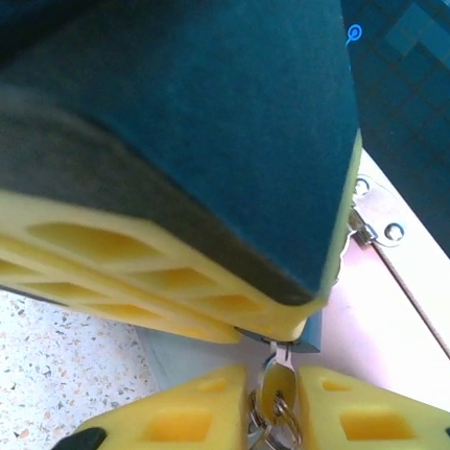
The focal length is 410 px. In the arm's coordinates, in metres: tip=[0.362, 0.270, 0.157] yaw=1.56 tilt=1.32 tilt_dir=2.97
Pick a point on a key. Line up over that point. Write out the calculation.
Key: pixel (276, 388)
Where the gripper would land: (272, 384)
Gap right in the image ≈ -0.003 m
Gap up in the image ≈ -0.005 m
Image right, in the arm's axes = (cos(yaw), sin(yaw)) = (cos(1.56), sin(1.56)) = (0.011, 1.000)
Image up, in the arm's axes = (-sin(yaw), cos(yaw)) = (-1.000, 0.011)
Move = gap right * image right + gap up * image up = -0.003 * (0.011, 1.000) + (-0.005) * (-1.000, 0.011) = (0.005, -0.003) m
New position = tip + move = (0.362, 0.270) + (0.005, -0.003) = (0.367, 0.267) m
Length of the move = sqrt(0.005^2 + (-0.003)^2) = 0.006 m
Lined up already (within 0.02 m)? 0.006 < 0.02, so yes
